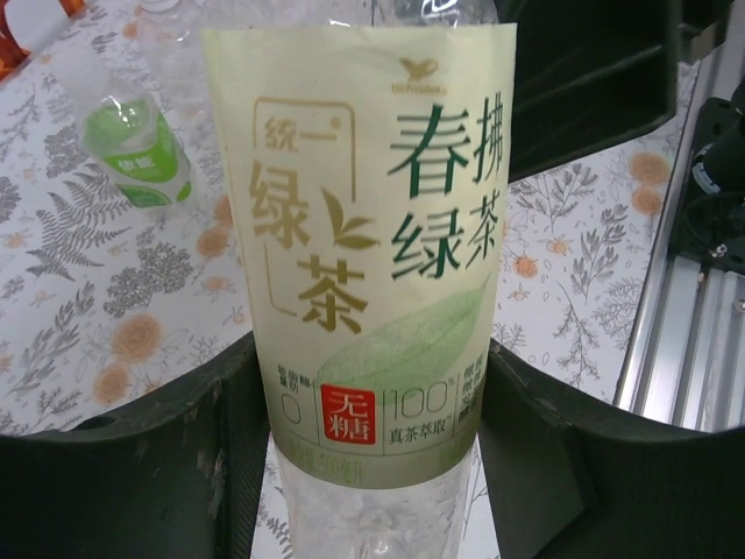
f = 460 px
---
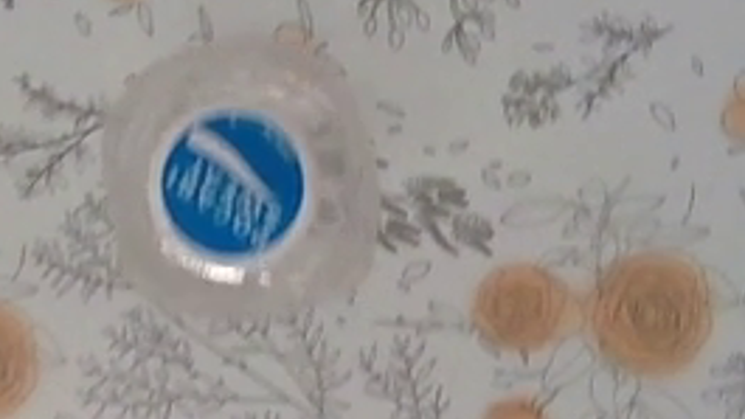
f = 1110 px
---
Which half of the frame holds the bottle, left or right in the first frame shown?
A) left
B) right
A) left
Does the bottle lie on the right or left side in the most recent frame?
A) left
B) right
A) left
